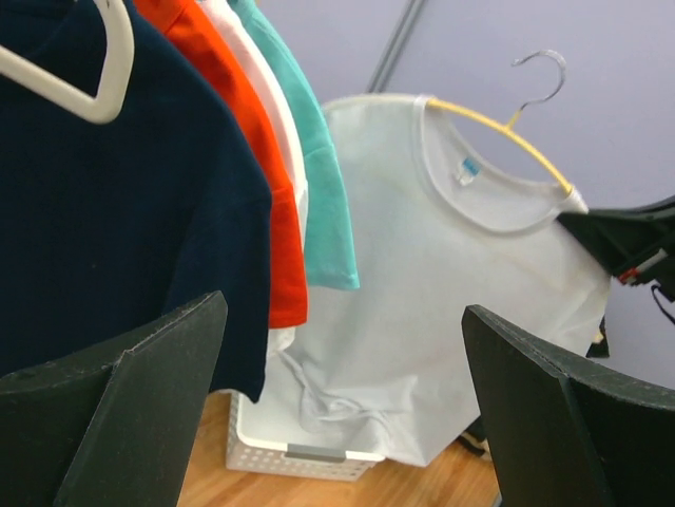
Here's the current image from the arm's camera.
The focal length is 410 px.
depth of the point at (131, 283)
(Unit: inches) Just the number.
11.6

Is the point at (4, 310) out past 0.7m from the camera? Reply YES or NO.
NO

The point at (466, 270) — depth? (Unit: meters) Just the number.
0.505

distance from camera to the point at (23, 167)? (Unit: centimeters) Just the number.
26.7

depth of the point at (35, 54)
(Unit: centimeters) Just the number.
22.1

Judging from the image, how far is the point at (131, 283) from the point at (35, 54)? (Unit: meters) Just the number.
0.150

